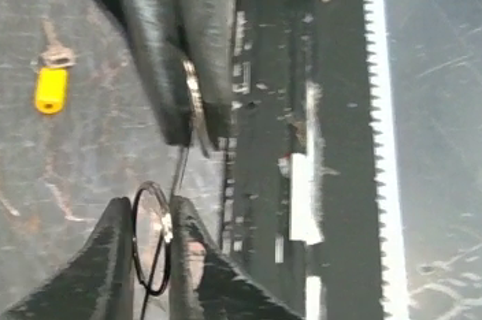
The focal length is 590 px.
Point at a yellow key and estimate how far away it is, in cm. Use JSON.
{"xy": [54, 75], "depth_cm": 48.2}
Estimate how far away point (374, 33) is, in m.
0.51
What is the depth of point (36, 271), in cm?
41.5
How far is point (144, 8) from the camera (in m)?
0.09
